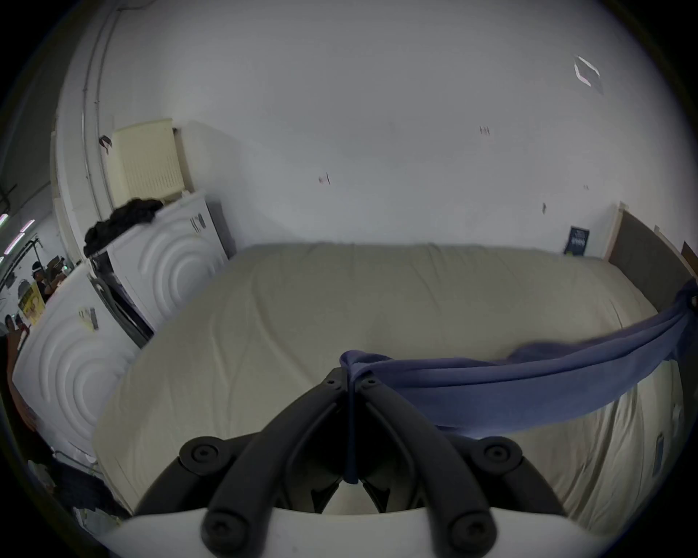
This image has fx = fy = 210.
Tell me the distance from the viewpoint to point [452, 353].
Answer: 13.6 inches
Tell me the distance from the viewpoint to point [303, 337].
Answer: 16.5 inches
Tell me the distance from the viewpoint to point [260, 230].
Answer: 39.6 inches
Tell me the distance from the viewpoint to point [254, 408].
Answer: 11.6 inches
